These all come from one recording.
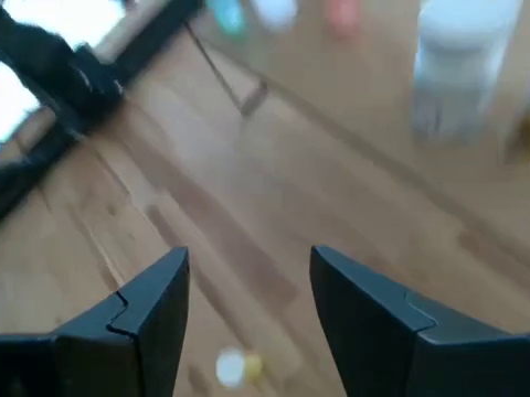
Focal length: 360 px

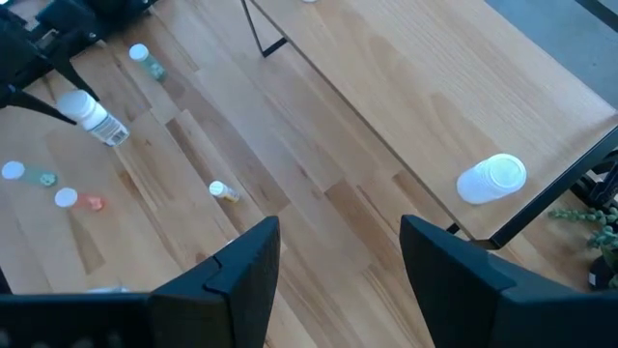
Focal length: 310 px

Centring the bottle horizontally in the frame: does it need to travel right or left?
Right.

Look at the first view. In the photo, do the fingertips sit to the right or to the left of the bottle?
Left.

